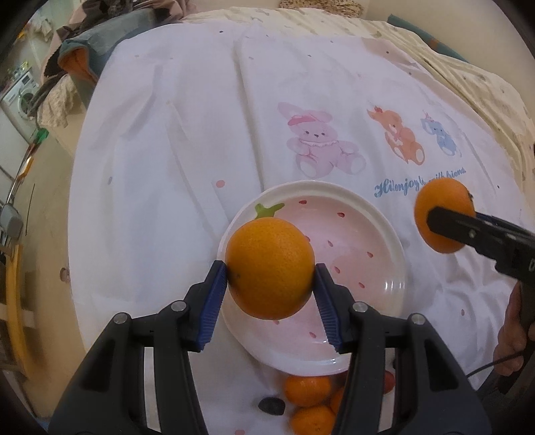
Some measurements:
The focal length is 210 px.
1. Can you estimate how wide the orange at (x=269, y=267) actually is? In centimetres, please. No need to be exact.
5 centimetres
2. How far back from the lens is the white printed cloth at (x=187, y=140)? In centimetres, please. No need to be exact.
25 centimetres
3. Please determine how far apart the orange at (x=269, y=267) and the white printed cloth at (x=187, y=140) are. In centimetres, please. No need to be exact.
22 centimetres
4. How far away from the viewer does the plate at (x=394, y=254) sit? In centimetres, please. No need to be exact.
20 centimetres
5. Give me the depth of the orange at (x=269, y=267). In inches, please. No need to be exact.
4 inches
